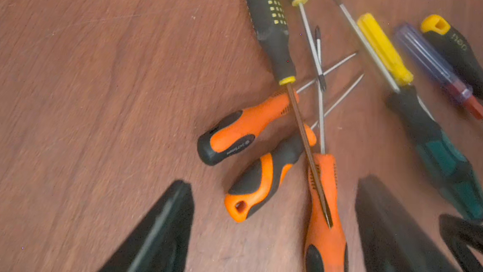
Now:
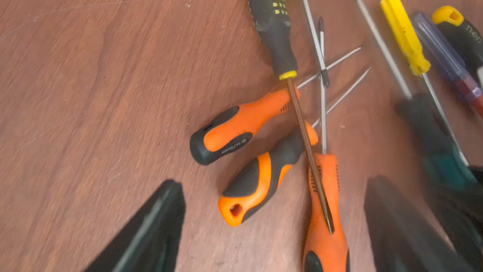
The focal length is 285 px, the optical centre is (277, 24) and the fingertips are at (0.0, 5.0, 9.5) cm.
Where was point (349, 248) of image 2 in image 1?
[347, 242]
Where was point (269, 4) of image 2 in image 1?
[268, 15]
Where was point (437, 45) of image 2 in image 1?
[423, 53]
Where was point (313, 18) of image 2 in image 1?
[310, 26]
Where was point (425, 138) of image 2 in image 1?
[419, 138]
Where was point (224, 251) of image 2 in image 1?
[230, 246]
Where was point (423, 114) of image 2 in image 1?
[417, 116]
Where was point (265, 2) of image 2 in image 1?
[265, 13]
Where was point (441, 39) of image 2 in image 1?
[428, 47]
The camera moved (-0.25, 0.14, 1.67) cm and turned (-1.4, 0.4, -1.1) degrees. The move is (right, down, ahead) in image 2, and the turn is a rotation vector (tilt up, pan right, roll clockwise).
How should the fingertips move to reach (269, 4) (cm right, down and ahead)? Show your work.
Same point in image 1: (268, 15)
Lens distortion: small
With the camera's turn undone = (268, 15) rotated by (1.4, -0.4, 1.1) degrees = (266, 8)
Parallax in y = 8 − 4 = 4 px, too small to triangulate
Estimated depth ≈ 21.4 cm
Right of the camera = (x − centre x) × depth ÷ focal length = (269 − 277) × 21.4 ÷ 285 = -0.6 cm
Down from the camera = (y − centre y) × depth ÷ focal length = (4 − 24) × 21.4 ÷ 285 = -1.5 cm
From the fingertips = (right, down, depth) − fingertips = (-0.6, -1.5, 21.4) − (0.0, 5.0, 9.5) = (-0.6, -6.5, 11.9) cm
Between the fingers? no
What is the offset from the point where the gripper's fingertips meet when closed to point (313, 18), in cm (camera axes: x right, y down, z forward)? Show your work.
Same point in image 1: (310, 26)
Lens distortion: small
With the camera's turn undone = (310, 26) rotated by (1.4, -0.4, 1.1) degrees = (308, 20)
Parallax in x = 308 − 313 = -5 px, too small to triangulate
Estimated depth ≈ 24.7 cm
Right of the camera = (x − centre x) × depth ÷ focal length = (313 − 277) × 24.7 ÷ 285 = 3.1 cm
Down from the camera = (y − centre y) × depth ÷ focal length = (18 − 24) × 24.7 ÷ 285 = -0.5 cm
From the fingertips = (right, down, depth) − fingertips = (3.1, -0.5, 24.7) − (0.0, 5.0, 9.5) = (3.1, -5.5, 15.2) cm
Between the fingers? no
